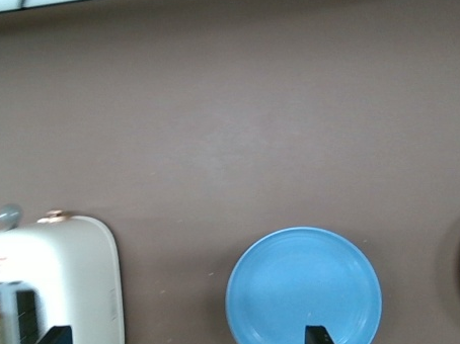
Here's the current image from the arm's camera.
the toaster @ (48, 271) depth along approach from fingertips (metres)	0.224
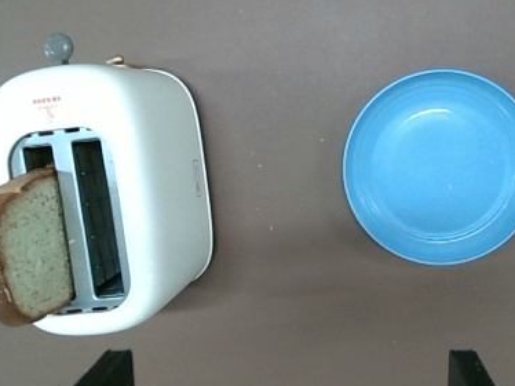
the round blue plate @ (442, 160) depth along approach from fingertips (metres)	0.390
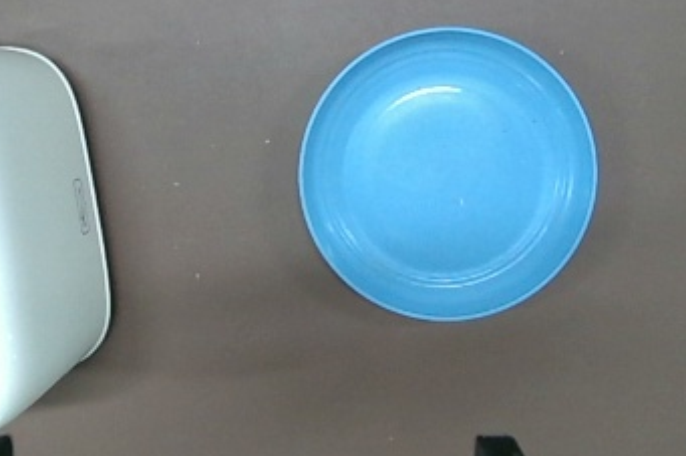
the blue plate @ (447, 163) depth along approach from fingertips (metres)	0.375
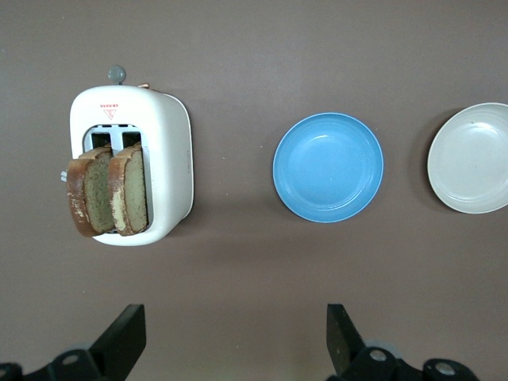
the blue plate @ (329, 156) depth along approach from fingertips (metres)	0.406
